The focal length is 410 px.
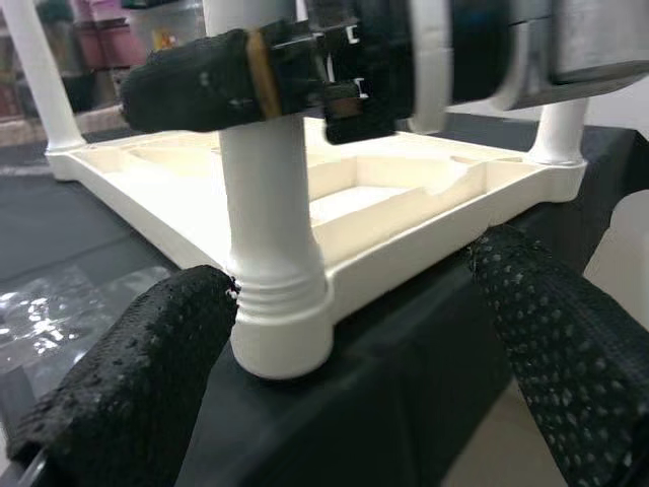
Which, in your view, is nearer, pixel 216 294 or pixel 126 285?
pixel 216 294

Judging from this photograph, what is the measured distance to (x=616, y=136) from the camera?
609 mm

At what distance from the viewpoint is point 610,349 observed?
0.196 feet

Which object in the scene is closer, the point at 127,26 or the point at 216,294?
the point at 216,294

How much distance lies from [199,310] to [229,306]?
18 millimetres

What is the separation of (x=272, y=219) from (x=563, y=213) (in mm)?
328

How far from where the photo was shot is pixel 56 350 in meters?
0.225

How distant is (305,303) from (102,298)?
16.7cm

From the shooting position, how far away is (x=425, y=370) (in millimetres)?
230

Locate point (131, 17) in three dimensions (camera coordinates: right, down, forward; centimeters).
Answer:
(-47.0, -51.6, 96.3)

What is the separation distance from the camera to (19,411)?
0.187 m

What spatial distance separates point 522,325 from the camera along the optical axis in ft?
0.253

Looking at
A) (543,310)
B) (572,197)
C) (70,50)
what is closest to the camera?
(543,310)

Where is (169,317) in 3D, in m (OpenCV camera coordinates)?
(-0.028, 0.014, 0.071)

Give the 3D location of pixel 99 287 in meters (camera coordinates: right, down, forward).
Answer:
(-0.161, 0.035, 0.284)

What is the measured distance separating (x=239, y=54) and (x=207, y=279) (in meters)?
0.069

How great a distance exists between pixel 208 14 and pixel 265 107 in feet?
0.126

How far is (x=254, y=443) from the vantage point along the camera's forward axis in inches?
6.57

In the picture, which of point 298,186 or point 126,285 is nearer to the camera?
point 298,186

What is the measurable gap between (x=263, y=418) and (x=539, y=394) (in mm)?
134

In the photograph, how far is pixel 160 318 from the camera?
70 mm

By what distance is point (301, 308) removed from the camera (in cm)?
18.0

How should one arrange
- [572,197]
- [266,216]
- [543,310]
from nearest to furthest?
[543,310] → [266,216] → [572,197]
